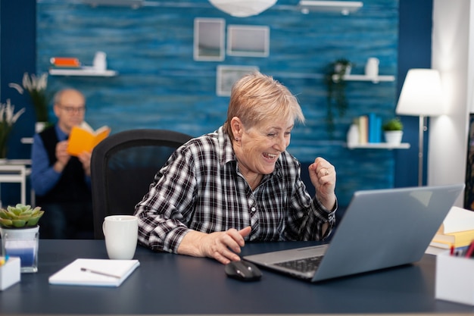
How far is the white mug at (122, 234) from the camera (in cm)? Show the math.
Edge pixels: (120, 215), (120, 259)
Actual size ~ 10.6 cm
Size in the image = 259 - 215 = 44 px
Focal length ~ 600 px
Depth = focal length * actual size / size in the image = 600 * 10.6 / 44 = 144.5 cm
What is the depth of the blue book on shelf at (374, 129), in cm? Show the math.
Edge pixels: (374, 113), (375, 142)
Actual size ~ 25.8 cm
Size in the image = sqrt((375 - 374)**2 + (142 - 113)**2) = 29 px
Depth = focal length * actual size / size in the image = 600 * 25.8 / 29 = 533.8 cm
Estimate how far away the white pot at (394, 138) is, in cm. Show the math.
Edge pixels: (383, 134), (402, 134)
Actual size ~ 16.1 cm
Size in the image = 402 - 383 = 19 px
Depth = focal length * actual size / size in the image = 600 * 16.1 / 19 = 508.4 cm
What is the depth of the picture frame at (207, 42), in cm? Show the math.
Edge pixels: (209, 17), (209, 61)
Actual size ~ 37.7 cm
Size in the image = 61 - 17 = 44 px
Depth = focal length * actual size / size in the image = 600 * 37.7 / 44 = 514.1 cm
